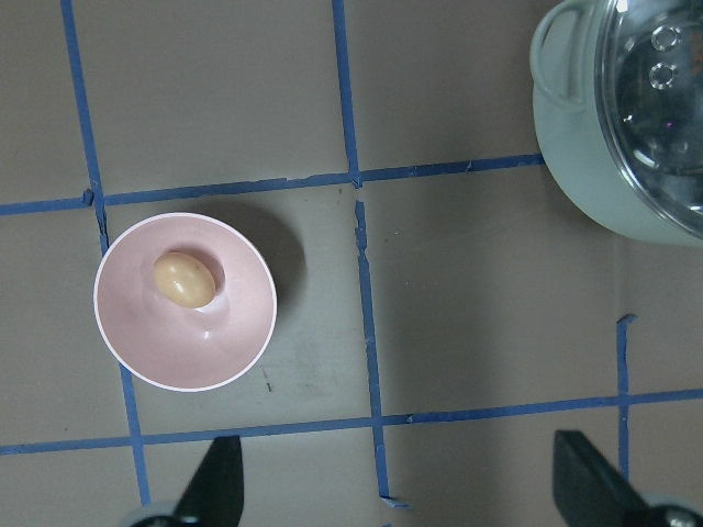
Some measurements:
For the bowl, the width is 6 inches.
The z-distance from the camera to the bowl is 18 inches.
